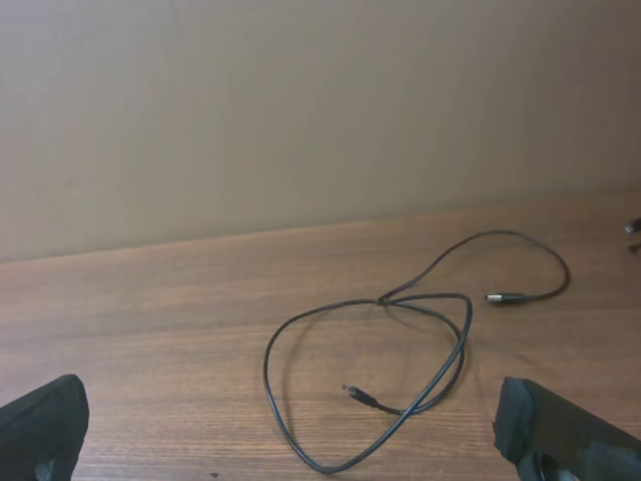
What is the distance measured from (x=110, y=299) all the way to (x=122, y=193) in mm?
190

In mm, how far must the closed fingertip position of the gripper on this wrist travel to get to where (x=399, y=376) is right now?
270

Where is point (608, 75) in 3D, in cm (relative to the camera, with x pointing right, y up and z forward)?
(34.4, 19.8, 53.1)

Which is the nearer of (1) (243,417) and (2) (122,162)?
(1) (243,417)

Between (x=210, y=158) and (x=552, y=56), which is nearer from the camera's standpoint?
(x=552, y=56)

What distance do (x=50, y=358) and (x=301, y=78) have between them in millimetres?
438

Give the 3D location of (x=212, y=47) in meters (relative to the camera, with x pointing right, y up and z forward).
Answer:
(-0.138, 0.247, 0.545)

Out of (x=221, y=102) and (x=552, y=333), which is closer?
(x=552, y=333)

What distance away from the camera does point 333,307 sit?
44.2cm

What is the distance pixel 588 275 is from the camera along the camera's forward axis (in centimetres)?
42.6

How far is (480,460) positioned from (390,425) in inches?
2.37

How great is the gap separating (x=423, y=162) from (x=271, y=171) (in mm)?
210

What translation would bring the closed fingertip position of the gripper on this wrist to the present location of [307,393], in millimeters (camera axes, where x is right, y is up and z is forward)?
(-5, -87, 250)

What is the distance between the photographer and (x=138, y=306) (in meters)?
0.51

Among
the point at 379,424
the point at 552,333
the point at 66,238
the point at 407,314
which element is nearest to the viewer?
the point at 379,424

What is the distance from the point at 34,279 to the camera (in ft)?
2.04

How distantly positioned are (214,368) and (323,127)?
0.34 m

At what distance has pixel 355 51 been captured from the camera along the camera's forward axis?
0.54 metres

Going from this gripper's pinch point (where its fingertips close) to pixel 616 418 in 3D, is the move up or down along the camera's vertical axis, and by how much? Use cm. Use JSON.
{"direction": "down", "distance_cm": 8.0}

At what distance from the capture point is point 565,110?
0.55 meters

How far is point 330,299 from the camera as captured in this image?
45.6 centimetres

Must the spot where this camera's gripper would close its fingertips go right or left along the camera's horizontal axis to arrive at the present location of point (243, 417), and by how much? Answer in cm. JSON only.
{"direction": "left", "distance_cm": 5.4}

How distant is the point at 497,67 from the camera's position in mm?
535

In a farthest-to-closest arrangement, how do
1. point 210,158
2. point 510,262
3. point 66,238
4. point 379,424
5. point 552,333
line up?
point 66,238 > point 210,158 > point 510,262 > point 552,333 > point 379,424

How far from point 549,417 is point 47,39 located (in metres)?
0.69

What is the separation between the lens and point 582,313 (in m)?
0.38

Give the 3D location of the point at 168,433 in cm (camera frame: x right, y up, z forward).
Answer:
(-11.7, -14.9, 32.7)
